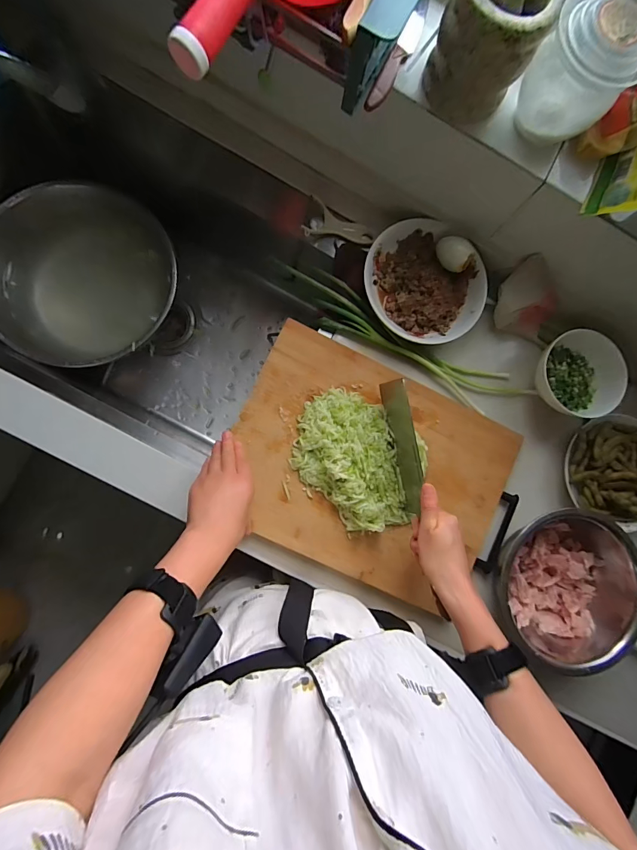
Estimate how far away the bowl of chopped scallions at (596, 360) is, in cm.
59.6
